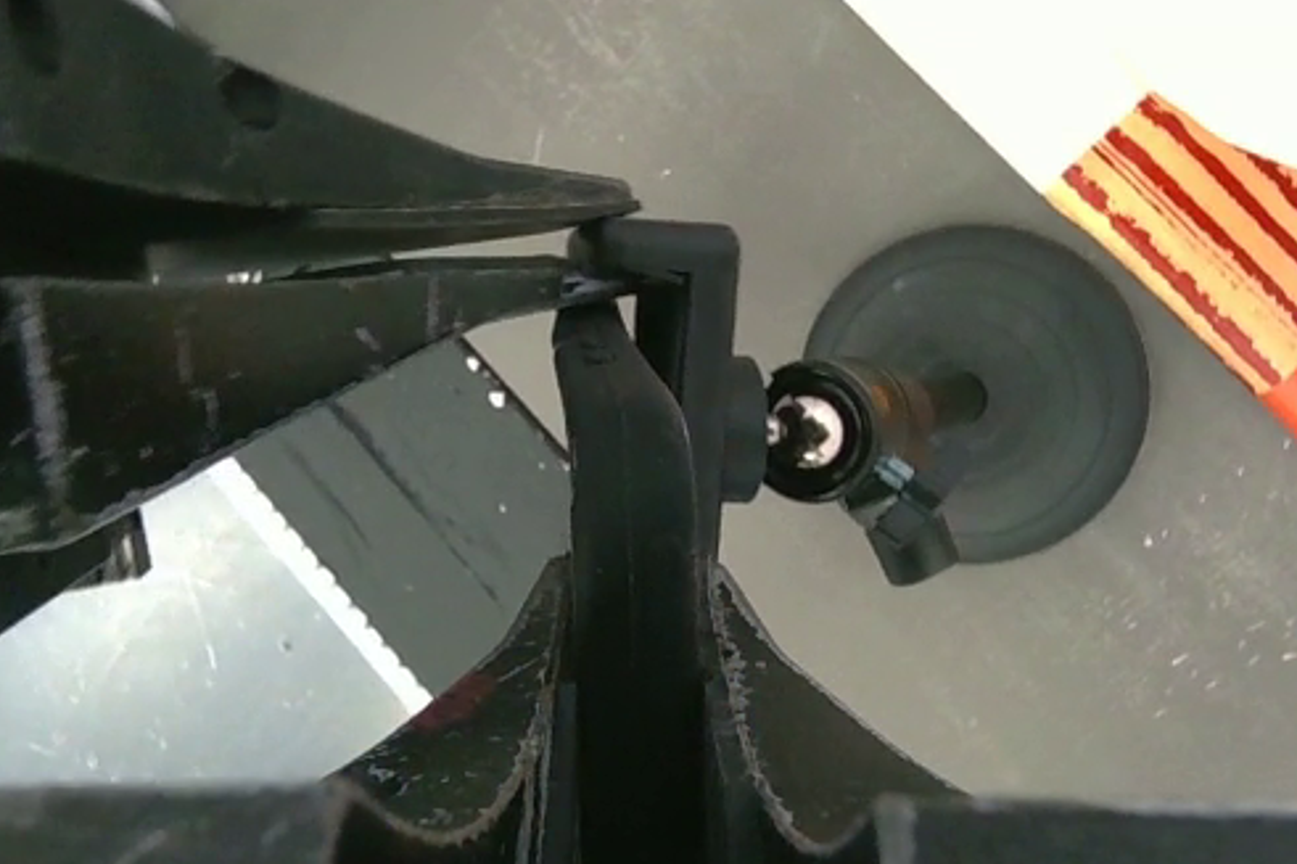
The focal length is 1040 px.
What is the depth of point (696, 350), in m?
0.17
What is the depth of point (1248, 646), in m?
0.34
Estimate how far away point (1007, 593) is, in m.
0.36
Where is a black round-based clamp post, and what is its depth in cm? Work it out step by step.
Pixel: (965, 402)
Edge pixels: (831, 298), (1100, 507)
Apparent size = √((1100 - 831)² + (507 - 298)²) = 341 px
Actual size ≈ 11.2 cm
Depth = focal length × actual size / apparent size = 1040 × 11.2 / 341 = 34.2 cm
